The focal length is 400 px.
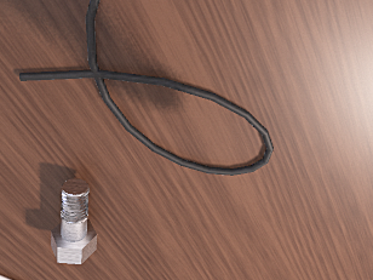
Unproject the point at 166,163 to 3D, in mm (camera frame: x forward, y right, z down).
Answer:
(182, -9, 10)

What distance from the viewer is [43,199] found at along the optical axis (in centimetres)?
19.2

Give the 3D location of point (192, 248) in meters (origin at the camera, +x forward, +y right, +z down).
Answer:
(0.214, 0.003, 0.058)

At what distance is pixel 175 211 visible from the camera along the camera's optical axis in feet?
0.652

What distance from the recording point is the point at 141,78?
155mm

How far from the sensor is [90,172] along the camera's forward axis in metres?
0.184

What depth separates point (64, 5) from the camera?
14.2 cm

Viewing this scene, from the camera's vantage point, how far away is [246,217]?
0.203m

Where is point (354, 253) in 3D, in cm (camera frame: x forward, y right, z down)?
(22.0, 9.3, 6.3)

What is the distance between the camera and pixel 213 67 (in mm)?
157

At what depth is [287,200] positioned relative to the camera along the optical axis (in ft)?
0.646

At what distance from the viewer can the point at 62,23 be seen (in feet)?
0.477
